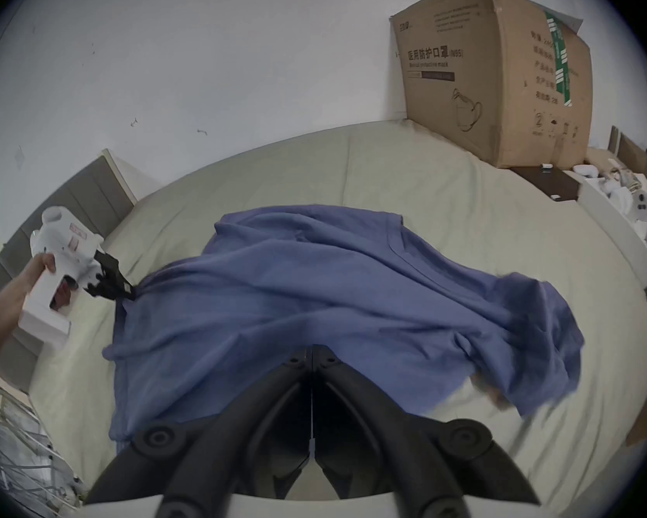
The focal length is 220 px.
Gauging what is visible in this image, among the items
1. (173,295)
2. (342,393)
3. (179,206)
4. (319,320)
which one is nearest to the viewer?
(342,393)

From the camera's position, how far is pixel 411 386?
158 mm

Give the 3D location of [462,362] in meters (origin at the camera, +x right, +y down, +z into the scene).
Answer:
(0.127, 0.093, 0.160)

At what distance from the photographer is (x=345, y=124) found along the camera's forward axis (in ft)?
2.814

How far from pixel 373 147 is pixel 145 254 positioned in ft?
2.220

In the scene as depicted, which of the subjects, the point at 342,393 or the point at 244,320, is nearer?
the point at 342,393

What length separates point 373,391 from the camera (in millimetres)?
69

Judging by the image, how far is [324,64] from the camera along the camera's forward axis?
25.97 inches

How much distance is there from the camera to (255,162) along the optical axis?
69.7 centimetres

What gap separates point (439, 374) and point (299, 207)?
0.308m

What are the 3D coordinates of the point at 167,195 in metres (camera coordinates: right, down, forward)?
(-0.641, -0.262, 0.733)

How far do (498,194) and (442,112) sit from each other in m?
0.425

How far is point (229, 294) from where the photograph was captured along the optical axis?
25.2 cm

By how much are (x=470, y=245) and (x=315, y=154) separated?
0.512 metres

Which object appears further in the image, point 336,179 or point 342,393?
point 336,179

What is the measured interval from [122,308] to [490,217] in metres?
0.651

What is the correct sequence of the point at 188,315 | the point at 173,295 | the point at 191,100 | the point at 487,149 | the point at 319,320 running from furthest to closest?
the point at 191,100 > the point at 487,149 > the point at 173,295 > the point at 188,315 > the point at 319,320

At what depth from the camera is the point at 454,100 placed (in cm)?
46.3

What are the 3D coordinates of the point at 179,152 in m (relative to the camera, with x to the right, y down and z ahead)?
(-0.692, -0.516, 0.830)

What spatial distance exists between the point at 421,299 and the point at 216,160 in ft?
3.442

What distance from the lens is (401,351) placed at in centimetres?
18.3

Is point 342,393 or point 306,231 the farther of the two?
point 306,231

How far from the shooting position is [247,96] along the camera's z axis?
2.353ft
